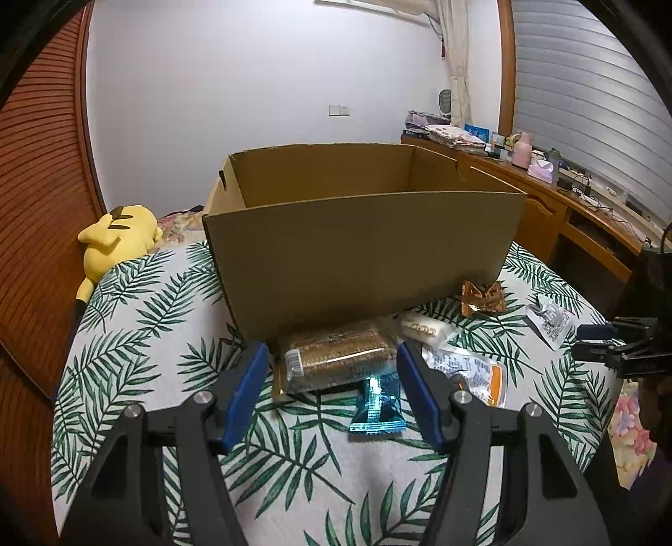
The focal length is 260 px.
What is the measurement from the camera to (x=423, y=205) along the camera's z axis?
0.174m

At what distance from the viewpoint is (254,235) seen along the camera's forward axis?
0.487 ft

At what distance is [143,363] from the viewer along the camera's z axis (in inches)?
7.11

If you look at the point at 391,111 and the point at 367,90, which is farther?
the point at 391,111

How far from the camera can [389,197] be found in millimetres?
161

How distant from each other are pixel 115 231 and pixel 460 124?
225.3 centimetres

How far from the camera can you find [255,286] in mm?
172

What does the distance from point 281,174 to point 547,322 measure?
0.396m

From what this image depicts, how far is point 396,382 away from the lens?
0.560 feet

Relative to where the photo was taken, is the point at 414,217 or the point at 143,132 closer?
the point at 414,217

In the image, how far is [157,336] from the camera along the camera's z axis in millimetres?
209

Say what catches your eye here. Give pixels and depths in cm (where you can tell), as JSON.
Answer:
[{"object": "open brown cardboard box", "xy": [361, 252], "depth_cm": 18.4}, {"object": "palm-leaf bedspread", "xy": [168, 303], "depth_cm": 25.0}, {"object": "clear-wrapped brown biscuit pack", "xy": [336, 357]}]

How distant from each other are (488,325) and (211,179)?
1.973m

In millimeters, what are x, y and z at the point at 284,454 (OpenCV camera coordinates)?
(-32, 115, 139)

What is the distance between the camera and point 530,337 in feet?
0.697

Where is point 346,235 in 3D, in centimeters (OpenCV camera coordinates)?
(0.8, -2.8, 17.0)

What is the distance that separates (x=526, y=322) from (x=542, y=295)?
0.052 meters

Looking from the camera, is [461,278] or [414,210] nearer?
[414,210]
